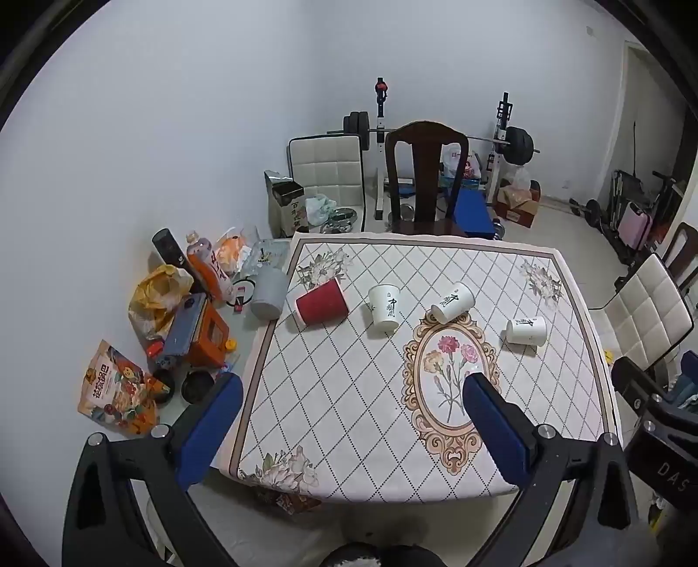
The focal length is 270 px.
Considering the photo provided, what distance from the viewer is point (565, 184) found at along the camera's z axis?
2.047m

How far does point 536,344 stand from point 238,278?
81.4cm

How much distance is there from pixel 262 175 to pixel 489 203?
198.9 cm

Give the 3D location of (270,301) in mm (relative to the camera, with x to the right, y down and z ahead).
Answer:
(-184, 14, 600)

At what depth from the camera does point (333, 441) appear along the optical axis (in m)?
0.454

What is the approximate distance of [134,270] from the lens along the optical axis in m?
0.477

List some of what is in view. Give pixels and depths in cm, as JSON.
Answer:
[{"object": "orange box", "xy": [202, 336], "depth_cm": 50.2}, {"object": "tablecloth", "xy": [349, 392], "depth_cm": 51.8}, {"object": "white cup", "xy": [385, 305], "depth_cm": 57.6}, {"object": "red cup", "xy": [322, 302], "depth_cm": 58.2}, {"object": "dark wooden chair", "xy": [425, 175], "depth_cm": 122.4}, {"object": "grey cup", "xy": [268, 294], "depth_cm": 60.7}]

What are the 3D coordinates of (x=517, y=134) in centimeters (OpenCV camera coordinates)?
(131.4, -127.1, 152.5)

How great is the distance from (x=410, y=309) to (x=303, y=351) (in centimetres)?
26.8

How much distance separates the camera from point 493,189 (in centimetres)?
204.0

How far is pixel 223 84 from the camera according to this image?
64.0 centimetres

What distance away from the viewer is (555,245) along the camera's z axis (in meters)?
1.817

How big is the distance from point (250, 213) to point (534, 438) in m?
1.151

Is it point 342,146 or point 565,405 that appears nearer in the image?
point 565,405

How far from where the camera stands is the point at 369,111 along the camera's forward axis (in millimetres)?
1867

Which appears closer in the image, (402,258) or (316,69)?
(402,258)

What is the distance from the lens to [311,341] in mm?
600

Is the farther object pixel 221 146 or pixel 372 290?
pixel 221 146
